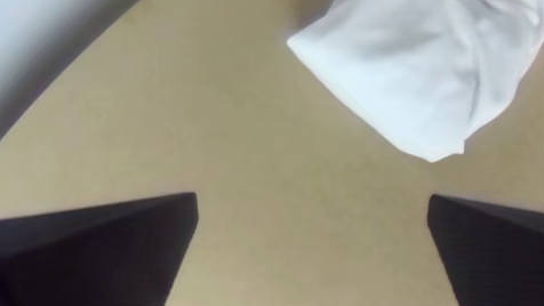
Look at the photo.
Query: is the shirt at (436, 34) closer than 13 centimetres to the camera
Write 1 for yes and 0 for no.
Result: 0
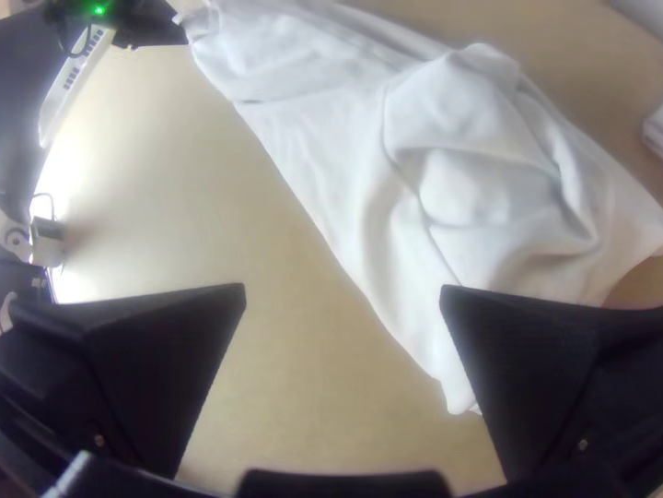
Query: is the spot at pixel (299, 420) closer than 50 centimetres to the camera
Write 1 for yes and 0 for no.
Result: 1
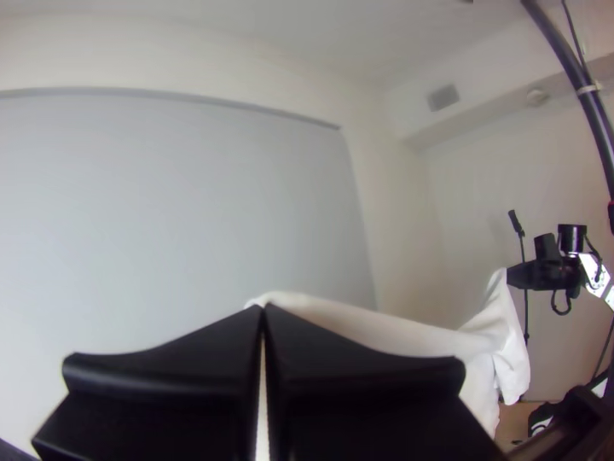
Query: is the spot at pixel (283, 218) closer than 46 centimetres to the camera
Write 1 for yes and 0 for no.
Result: 0
